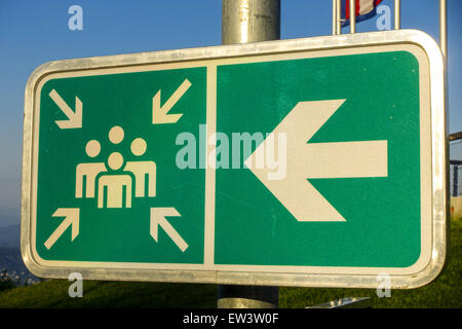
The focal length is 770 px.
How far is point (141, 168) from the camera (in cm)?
103.9
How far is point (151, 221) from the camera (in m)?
1.03
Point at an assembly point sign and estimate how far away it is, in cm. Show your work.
Position in the image: (240, 163)
Edges: (25, 173), (444, 154)
Size in pixels = sqrt((444 - 25)**2 + (173 - 154)**2) = 419 px
Physical size ~ 54.0 cm
Depth = focal length * physical size / size in pixels = 770 * 54.0 / 419 = 99.2 cm
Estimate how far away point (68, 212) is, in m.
1.07
